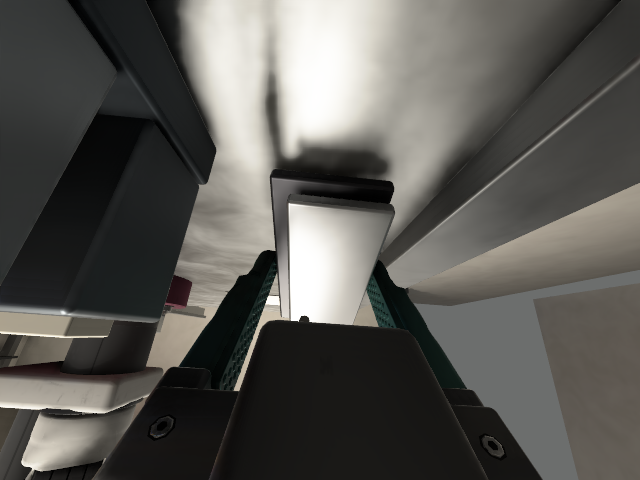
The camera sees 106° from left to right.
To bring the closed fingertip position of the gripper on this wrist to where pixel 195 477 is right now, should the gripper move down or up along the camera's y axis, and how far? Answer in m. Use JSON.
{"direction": "down", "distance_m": 0.023}

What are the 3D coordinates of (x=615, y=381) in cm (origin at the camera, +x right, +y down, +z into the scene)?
(411.5, 197.0, 334.9)

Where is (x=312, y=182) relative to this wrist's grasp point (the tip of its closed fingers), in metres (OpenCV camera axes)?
(-0.004, -0.045, -0.055)

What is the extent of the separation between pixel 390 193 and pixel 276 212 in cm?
5.8

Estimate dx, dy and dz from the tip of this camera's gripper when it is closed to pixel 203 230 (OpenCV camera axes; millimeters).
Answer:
(-99, -26, 34)

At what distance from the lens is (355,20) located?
6.1cm

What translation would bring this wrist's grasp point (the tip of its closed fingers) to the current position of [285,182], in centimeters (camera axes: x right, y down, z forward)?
(-1.7, -4.5, -5.4)

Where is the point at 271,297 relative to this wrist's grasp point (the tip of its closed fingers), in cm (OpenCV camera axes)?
(-11.1, 11.3, 37.9)

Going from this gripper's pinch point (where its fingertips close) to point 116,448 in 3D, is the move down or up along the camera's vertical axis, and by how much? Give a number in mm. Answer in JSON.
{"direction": "down", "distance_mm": 20}

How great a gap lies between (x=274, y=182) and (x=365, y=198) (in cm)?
4.4

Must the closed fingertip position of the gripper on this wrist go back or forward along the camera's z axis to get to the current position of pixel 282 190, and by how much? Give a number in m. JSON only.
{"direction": "back", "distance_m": 0.050}

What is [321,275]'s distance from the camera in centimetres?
14.3

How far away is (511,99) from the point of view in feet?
0.256

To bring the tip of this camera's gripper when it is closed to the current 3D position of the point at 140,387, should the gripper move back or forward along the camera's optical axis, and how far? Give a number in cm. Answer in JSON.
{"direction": "forward", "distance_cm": 18.9}

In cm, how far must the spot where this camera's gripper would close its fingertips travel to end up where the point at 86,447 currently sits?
41.4

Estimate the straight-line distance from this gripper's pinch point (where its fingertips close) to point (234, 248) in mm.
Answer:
114

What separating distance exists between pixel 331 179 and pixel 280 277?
8.4cm

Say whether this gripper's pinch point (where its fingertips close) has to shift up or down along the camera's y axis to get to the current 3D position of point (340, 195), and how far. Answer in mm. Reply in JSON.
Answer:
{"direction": "up", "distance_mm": 39}

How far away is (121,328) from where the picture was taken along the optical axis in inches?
13.78

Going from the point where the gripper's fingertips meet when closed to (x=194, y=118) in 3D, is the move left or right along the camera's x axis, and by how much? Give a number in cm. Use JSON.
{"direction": "left", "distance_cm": 4.6}
